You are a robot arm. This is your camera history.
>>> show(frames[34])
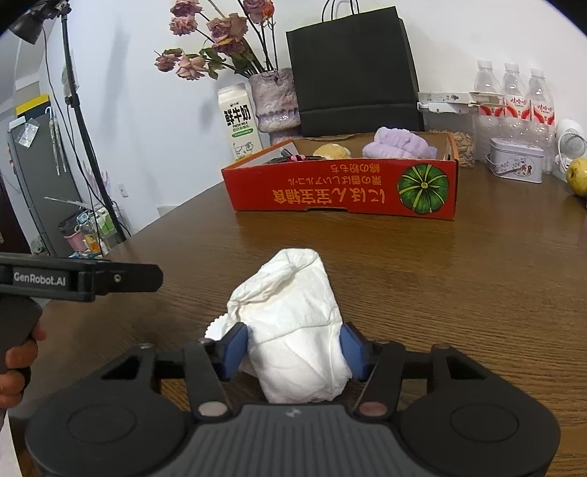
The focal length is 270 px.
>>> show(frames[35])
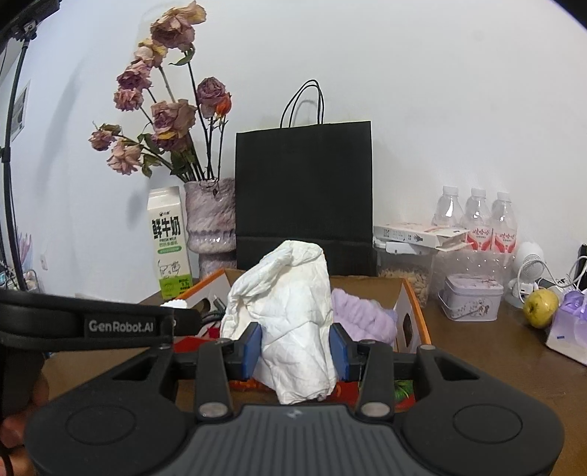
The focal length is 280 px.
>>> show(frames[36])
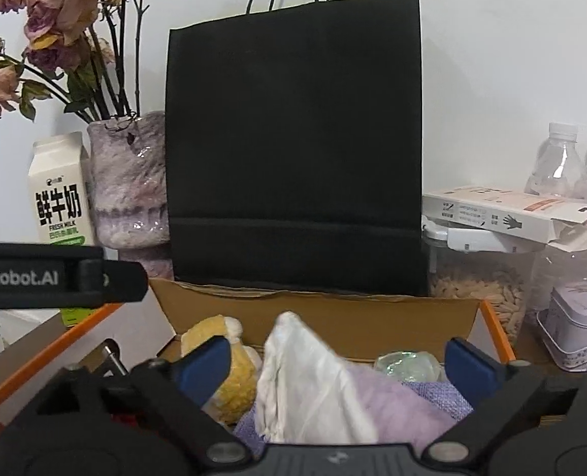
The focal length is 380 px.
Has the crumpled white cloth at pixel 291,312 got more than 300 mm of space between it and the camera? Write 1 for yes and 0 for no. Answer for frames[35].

0

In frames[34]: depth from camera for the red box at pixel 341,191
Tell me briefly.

I'd say 319 mm.

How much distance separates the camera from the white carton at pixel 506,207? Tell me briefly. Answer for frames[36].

About 269 mm from the camera.

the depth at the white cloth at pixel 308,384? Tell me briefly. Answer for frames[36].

139 mm, roughly.

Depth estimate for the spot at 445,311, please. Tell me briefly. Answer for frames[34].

It's roughly 172 mm from the lens.

